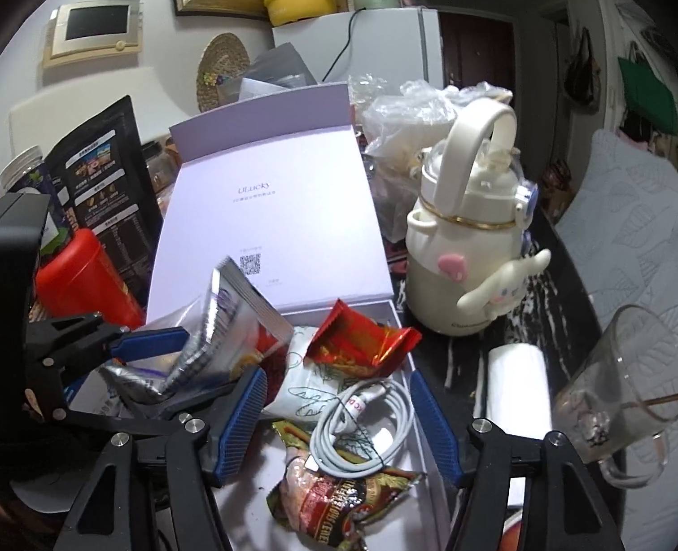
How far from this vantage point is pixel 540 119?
1982 millimetres

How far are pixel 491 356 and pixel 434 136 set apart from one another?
0.22 meters

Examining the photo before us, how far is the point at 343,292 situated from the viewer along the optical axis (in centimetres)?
20.9

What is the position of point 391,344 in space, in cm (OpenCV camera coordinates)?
(3.2, 4.1, 16.1)

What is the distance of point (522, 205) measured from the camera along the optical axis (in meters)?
0.15

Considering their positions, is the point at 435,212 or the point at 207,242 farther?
the point at 207,242

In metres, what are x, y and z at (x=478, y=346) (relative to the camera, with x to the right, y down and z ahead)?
(0.129, 0.063, 0.225)

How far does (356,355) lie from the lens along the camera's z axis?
154mm

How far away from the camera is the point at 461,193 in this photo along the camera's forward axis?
149mm

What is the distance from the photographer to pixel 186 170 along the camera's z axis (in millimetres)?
289

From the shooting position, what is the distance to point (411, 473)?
12.0cm

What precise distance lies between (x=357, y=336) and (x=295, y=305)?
0.225ft

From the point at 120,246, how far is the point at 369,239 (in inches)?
11.79

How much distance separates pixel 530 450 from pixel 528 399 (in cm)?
12.4

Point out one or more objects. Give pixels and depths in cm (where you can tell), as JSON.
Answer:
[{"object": "open lilac cardboard box", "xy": [391, 311], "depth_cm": 19.9}, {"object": "red-and-gold foil snack packet", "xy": [362, 342], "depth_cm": 15.5}, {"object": "coiled white cable", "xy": [367, 434]}]

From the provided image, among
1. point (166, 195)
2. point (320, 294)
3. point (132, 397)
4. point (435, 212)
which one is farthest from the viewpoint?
point (166, 195)

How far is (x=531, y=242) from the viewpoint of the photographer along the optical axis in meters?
0.34

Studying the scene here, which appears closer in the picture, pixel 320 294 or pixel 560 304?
pixel 320 294
